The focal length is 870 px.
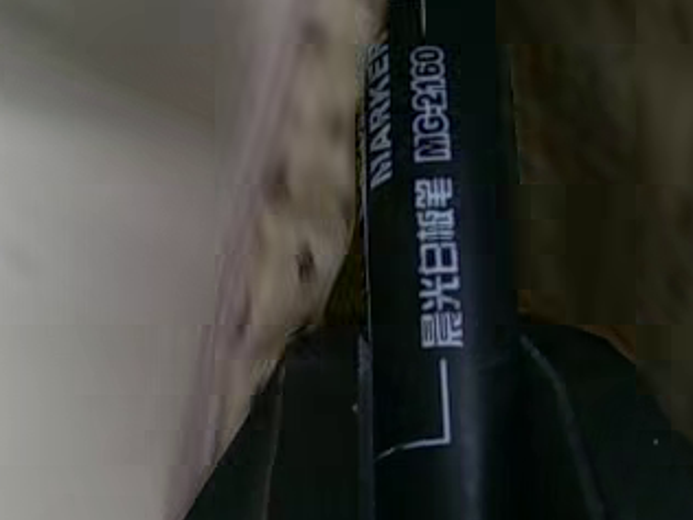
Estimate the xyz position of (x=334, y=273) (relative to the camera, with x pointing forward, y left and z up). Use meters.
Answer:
(0.094, 0.001, -0.001)

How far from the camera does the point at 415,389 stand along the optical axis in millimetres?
80

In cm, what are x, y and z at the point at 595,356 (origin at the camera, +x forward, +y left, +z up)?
(7.8, -2.3, -0.9)

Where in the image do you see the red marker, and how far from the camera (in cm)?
(441, 268), 8.6 cm

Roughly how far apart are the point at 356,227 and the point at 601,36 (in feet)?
0.13

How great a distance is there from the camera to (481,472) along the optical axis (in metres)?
0.08

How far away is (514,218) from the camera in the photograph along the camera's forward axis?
0.303 feet

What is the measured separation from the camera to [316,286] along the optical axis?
93 millimetres

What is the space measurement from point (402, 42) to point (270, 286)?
0.099 ft

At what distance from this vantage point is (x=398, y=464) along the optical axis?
0.260 ft

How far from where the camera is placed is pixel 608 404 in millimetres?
72

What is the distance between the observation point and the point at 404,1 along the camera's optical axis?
0.316 feet

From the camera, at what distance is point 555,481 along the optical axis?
0.235 feet
